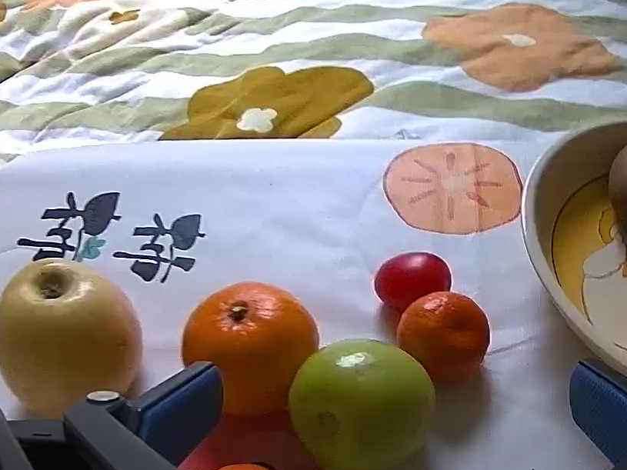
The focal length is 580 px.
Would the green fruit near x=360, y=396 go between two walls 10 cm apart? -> Yes
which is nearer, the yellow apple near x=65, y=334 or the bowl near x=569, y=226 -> The yellow apple
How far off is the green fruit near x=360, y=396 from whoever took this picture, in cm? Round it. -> 20 cm
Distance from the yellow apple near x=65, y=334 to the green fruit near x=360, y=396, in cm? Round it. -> 13 cm
